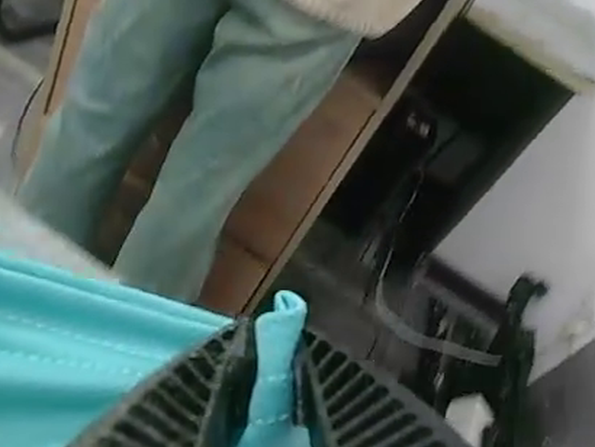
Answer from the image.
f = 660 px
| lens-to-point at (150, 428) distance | 0.10 m |
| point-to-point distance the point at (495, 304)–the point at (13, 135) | 1.12 m |
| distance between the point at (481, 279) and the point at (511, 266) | 0.10 m |
